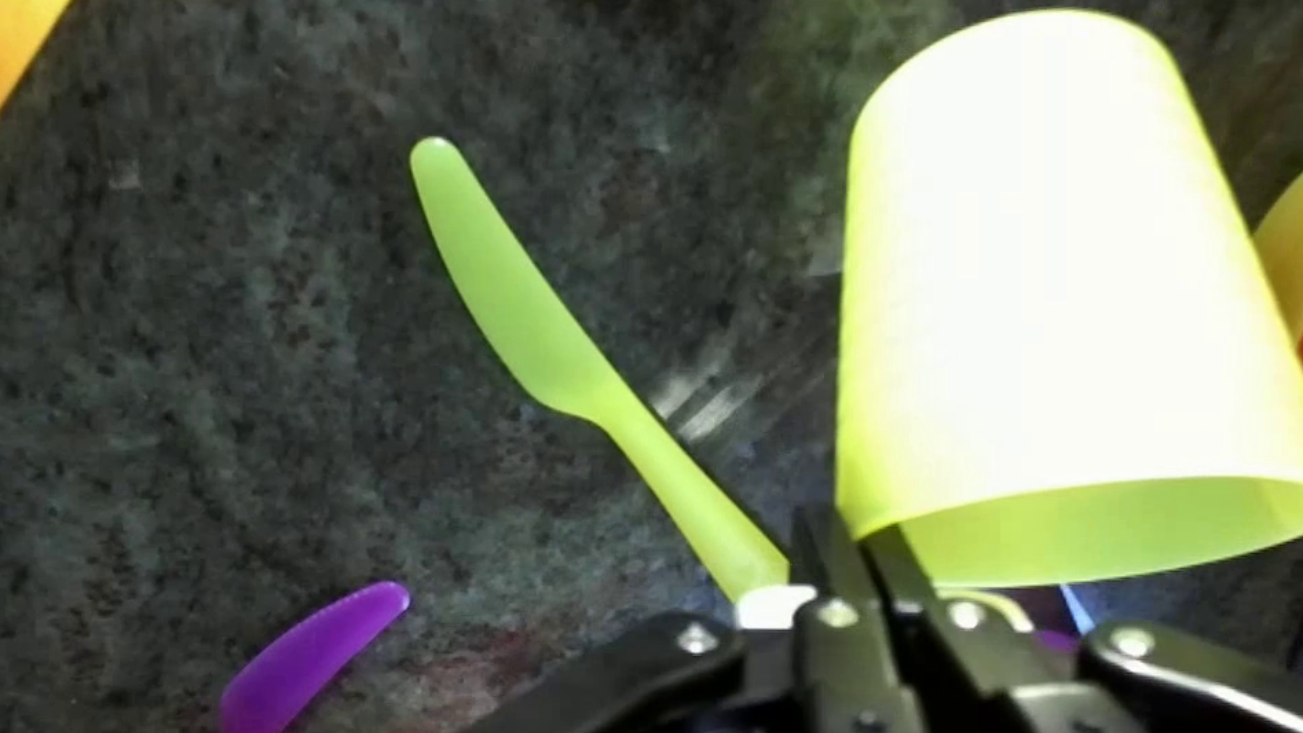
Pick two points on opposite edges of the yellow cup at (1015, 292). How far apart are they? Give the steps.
True size ≈ 10.1 cm
Edge pixels: (922, 51), (1125, 576)
Size in pixels = √((1125 − 922)² + (576 − 51)²) = 563 px
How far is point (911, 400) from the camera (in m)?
0.148
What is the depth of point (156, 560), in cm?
28.5
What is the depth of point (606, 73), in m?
0.226
